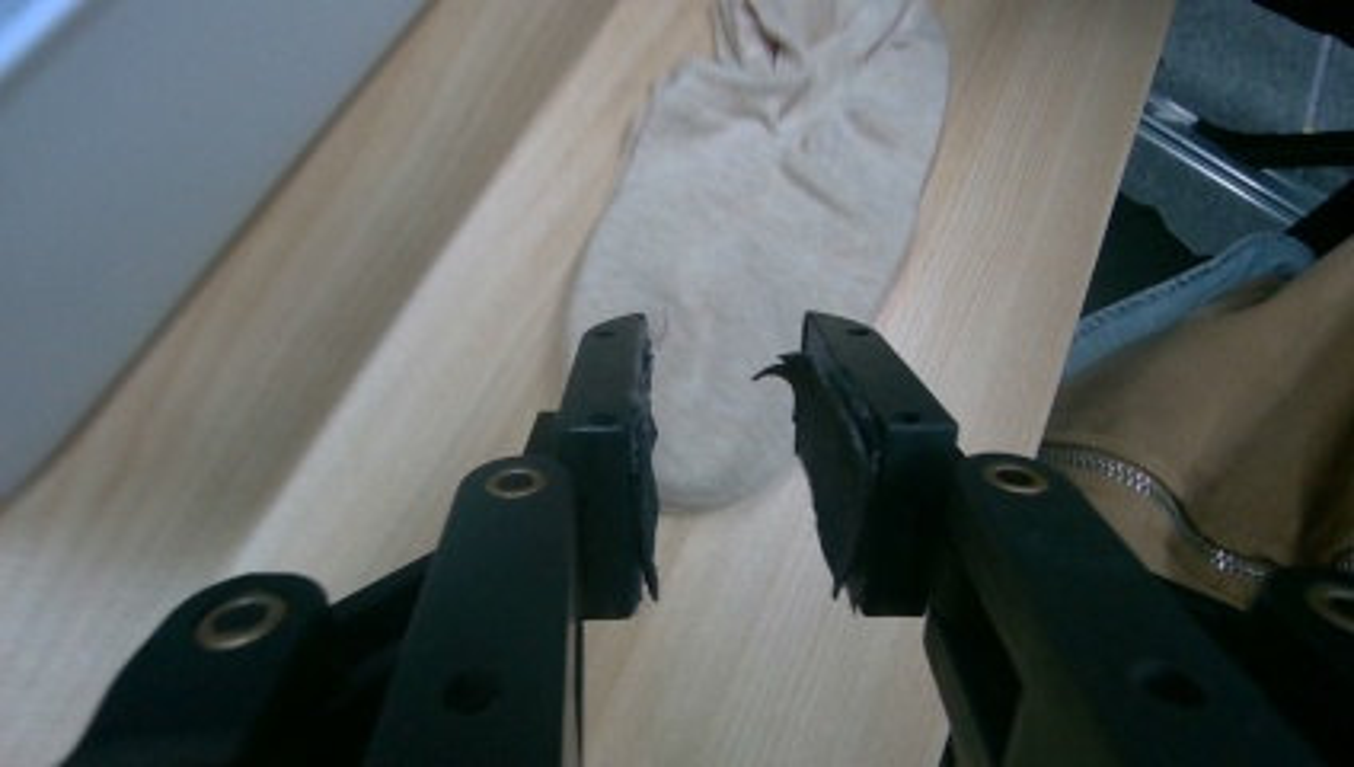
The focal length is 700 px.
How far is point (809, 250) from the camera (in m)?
0.204
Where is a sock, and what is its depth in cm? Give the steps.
Pixel: (768, 206)
Endpoints: (620, 186), (887, 293)
Apparent size = sqrt((887 - 620)**2 + (293 - 186)**2) = 288 px
Real size ~ 8.5 cm
Depth = focal length * real size / apparent size = 700 * 8.5 / 288 = 20.7 cm
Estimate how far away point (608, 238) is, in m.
0.194
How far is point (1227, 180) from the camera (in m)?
1.197
